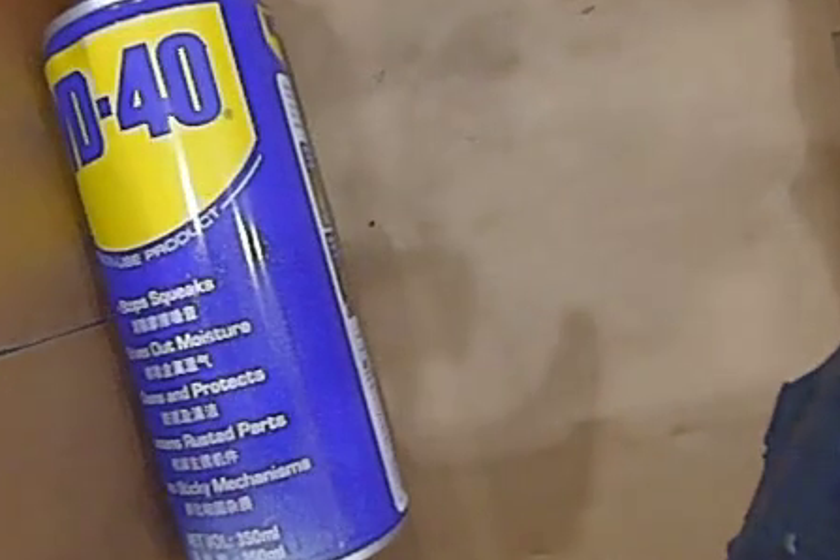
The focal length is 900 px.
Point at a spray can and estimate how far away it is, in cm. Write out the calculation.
Pixel: (213, 250)
Edge pixels: (95, 258), (323, 195)
Apparent span = √((323 − 95)² + (258 − 195)²) = 237 px
True span ≈ 6.2 cm
Depth = focal length × true span ÷ apparent span = 900 × 6.2 ÷ 237 = 23.5 cm
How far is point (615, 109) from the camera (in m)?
0.264
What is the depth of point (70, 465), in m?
0.224
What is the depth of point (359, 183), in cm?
28.1
